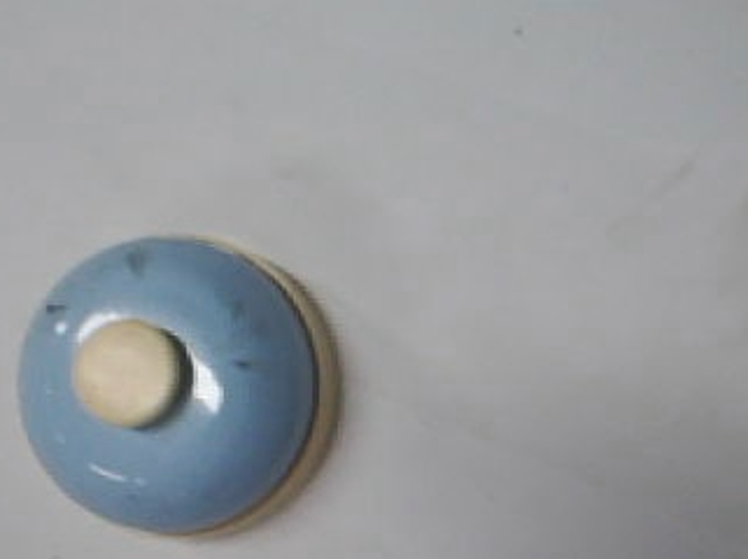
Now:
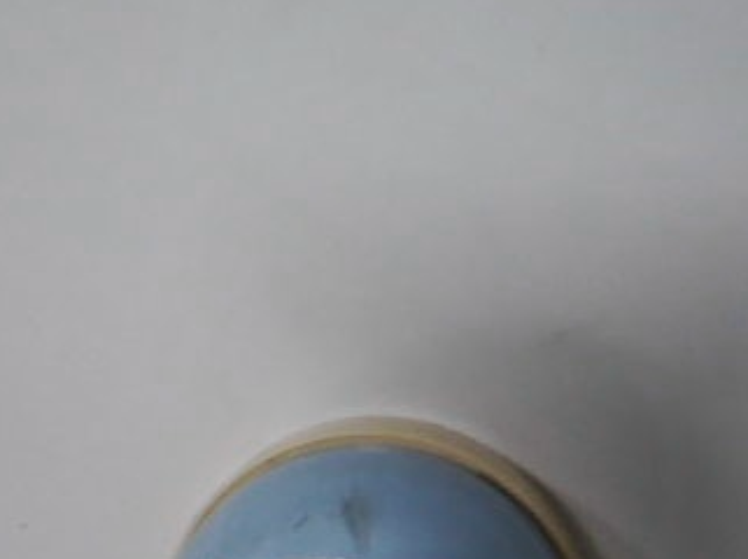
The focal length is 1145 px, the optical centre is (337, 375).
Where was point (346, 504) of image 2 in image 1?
[130, 256]
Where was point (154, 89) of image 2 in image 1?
[9, 43]
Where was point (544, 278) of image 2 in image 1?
[274, 133]
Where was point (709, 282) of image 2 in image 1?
[380, 122]
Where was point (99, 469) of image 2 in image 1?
out of view
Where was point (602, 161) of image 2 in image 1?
[303, 52]
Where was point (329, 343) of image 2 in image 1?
[138, 195]
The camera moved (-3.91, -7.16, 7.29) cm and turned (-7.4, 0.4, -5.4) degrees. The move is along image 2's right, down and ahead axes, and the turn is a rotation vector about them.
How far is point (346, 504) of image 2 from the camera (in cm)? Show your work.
Same point in image 1: (130, 256)
Lens distortion: small
Corrected for the turn = (130, 256) rotated by (7.4, -0.4, 5.4) degrees = (136, 84)
Disparity in y = 84 - 504 = -420 px
Pixels from centre = 84 - 375 = -291 px
Depth = (focal length × move down - pixels from centre × move ahead) / disparity = (1145 × (-7.16) - (-291) × 7.29) / (-420) = (-8198.2 - (-2121.39)) / (-420) = -6076.81 / (-420) = 14.5 cm
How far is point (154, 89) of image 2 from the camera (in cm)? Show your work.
Same point in image 1: (9, 43)
Lens distortion: small
Corrected for the turn = (9, 43) rotated by (7.4, -0.4, 5.4) degrees = (25, -157)
Disparity in y = -157 - 89 = -246 px
Pixels from centre = -157 - 375 = -532 px
Depth = (focal length × move down - pixels from centre × move ahead) / disparity = (1145 × (-7.16) - (-532) × 7.29) / (-246) = (-8198.2 - (-3878.28)) / (-246) = -4319.92 / (-246) = 17.6 cm
